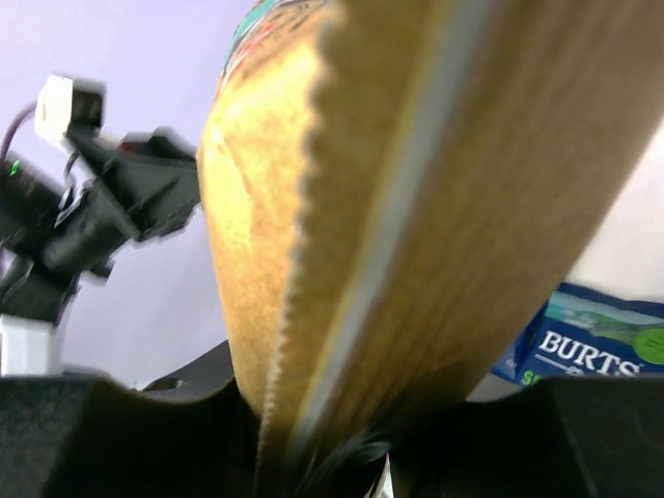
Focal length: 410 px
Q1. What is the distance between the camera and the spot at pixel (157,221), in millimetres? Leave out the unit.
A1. 326

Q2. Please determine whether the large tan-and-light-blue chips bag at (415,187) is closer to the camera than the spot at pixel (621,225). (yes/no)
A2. yes

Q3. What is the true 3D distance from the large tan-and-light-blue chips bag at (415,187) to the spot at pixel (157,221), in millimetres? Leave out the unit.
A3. 318

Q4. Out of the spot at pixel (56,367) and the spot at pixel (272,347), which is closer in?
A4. spot at pixel (272,347)

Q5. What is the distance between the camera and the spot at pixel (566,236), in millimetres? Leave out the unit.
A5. 61

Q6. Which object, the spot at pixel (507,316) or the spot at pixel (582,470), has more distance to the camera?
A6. spot at pixel (507,316)

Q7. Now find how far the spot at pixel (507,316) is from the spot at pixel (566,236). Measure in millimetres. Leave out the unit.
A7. 16

